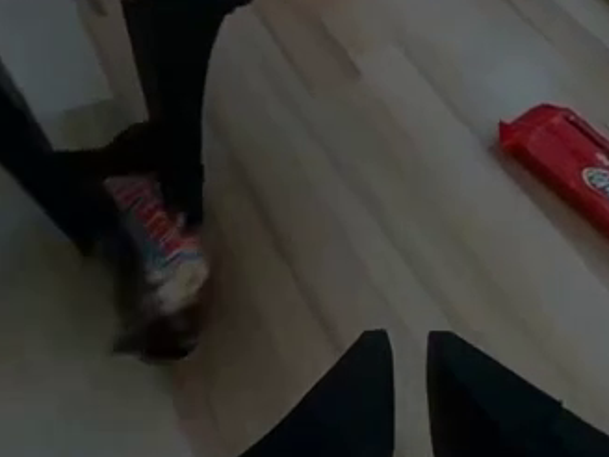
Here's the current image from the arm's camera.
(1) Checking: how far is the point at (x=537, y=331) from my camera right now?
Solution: roughly 0.190 metres
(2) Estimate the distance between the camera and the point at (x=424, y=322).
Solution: roughly 0.192 metres
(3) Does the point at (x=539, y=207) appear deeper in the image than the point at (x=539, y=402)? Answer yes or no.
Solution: yes
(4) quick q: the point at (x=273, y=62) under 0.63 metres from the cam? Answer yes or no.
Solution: yes
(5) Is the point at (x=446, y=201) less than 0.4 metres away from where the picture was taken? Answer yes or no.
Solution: yes
